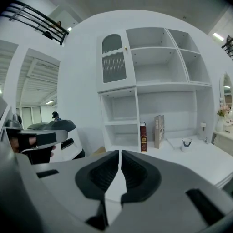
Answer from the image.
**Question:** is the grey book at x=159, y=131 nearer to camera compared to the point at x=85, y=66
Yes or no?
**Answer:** Yes.

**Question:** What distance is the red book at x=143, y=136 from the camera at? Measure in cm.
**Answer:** Roughly 48.6 centimetres.

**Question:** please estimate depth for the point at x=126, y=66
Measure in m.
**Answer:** Roughly 0.436 metres.

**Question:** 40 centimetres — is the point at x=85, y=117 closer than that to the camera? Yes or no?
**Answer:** No.

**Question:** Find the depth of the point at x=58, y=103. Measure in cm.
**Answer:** Roughly 112.1 centimetres.

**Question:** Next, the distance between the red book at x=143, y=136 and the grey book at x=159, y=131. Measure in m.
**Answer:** Roughly 0.141 metres.

